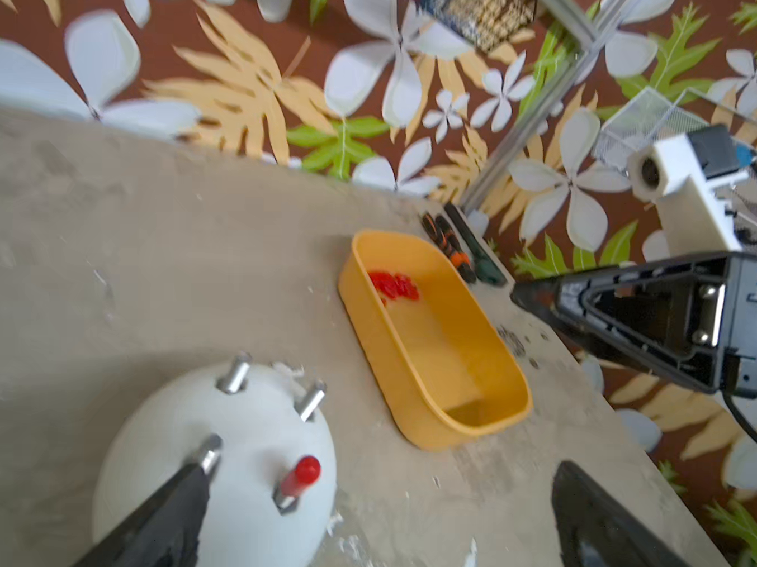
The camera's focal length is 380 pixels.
> What forward distance along the gripper's pointing direction separates the fingertips from the orange tray @ <462, 434>? (Unit: inches)
around 6.6 inches
> Looking at the image, how far left or right of the fingertips is the orange tray @ <462, 434>? (Unit: inches)
2.6 inches to the right
